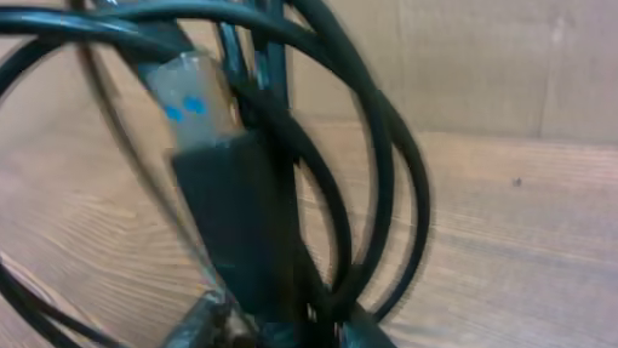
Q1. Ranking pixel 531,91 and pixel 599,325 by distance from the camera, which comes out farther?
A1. pixel 531,91

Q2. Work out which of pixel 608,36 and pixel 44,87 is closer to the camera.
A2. pixel 608,36

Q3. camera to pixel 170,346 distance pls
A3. 66 mm

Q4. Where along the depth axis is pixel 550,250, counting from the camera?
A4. 318 mm

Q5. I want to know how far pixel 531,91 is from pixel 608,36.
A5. 76 mm

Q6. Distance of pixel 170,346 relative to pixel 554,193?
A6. 385 mm

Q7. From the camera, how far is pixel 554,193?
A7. 364 mm

